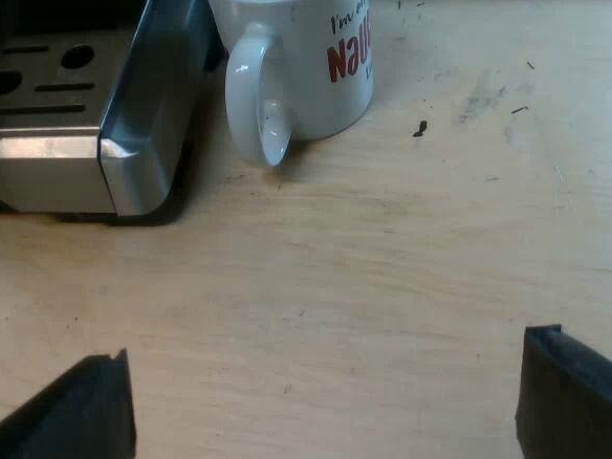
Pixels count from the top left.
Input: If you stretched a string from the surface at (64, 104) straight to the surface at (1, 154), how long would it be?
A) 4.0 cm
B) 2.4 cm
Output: A
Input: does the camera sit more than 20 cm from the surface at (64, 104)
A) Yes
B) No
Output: A
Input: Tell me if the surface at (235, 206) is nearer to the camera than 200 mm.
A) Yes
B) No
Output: B
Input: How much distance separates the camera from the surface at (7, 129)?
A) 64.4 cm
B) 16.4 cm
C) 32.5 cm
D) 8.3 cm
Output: C
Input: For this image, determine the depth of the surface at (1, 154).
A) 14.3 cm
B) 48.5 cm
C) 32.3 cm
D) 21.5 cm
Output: C
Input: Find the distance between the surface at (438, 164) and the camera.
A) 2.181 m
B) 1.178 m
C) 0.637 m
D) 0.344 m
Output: D
